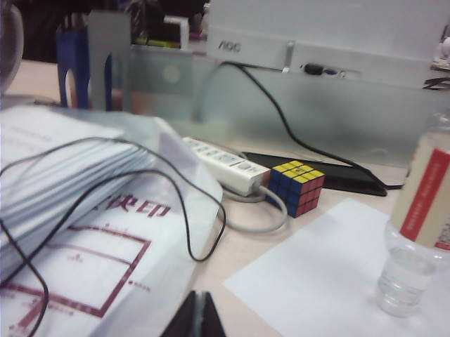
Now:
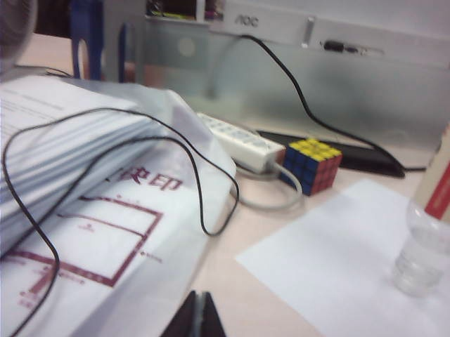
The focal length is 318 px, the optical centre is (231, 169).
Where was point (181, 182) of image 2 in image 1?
[169, 208]
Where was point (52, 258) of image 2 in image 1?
[41, 290]
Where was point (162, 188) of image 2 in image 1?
[149, 215]
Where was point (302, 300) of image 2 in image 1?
[289, 322]
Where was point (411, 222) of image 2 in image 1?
[389, 243]
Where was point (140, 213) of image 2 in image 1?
[128, 241]
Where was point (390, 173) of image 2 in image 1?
[372, 191]
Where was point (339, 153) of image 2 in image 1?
[321, 174]
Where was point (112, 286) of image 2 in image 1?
[101, 317]
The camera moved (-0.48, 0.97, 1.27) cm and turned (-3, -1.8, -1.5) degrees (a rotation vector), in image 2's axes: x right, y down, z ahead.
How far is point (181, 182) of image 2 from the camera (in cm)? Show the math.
Same point in image 1: (169, 208)
Lens distortion: small
Without the rotation = (169, 208) rotated by (3, 1.8, 1.5) degrees = (179, 190)
Shift in y = 190 − 182 = 8 px, too small to triangulate
Depth by eye ≈ 38.5 cm
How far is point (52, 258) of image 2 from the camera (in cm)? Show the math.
Same point in image 1: (41, 290)
Lens distortion: small
Without the rotation = (41, 290) rotated by (3, 1.8, 1.5) degrees = (55, 265)
Shift in y = 265 − 258 = 7 px, too small to triangulate
Depth by eye ≈ 26.0 cm
